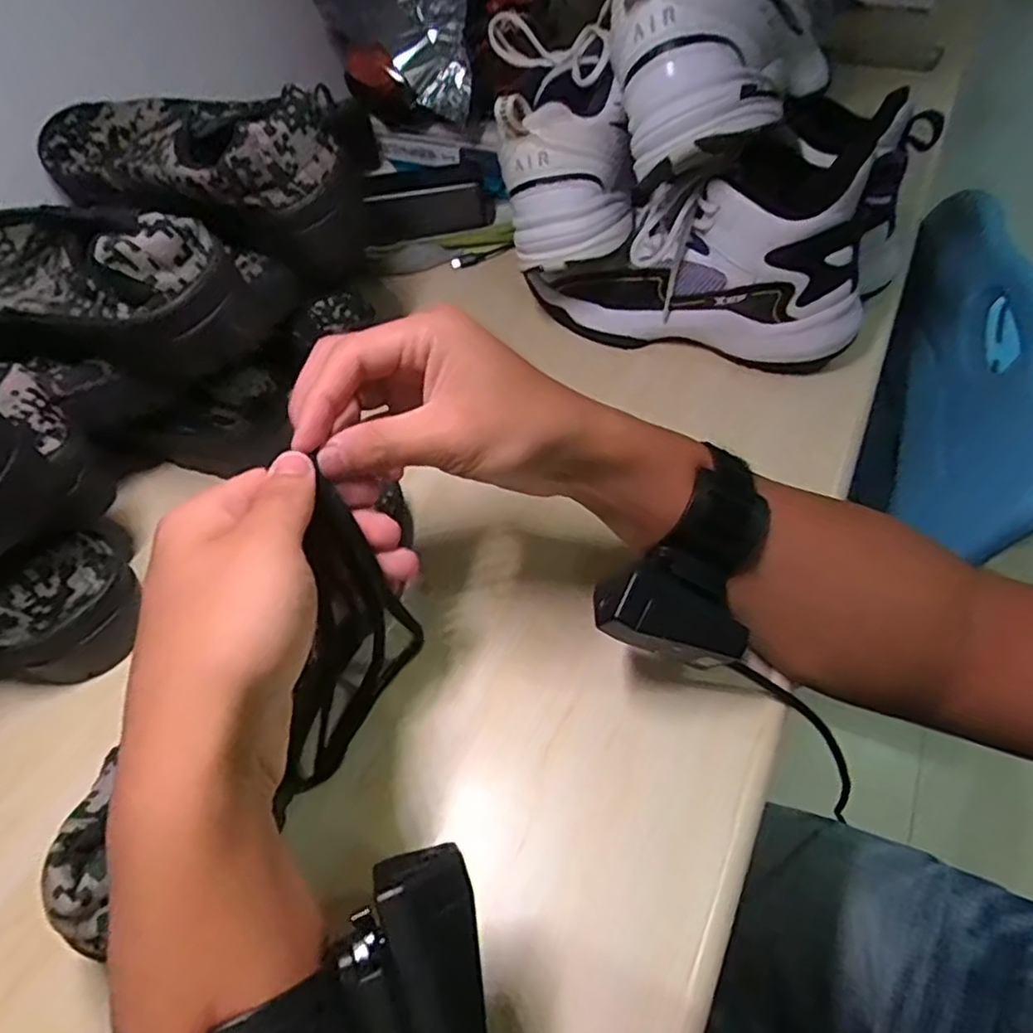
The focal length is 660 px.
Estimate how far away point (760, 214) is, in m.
0.431
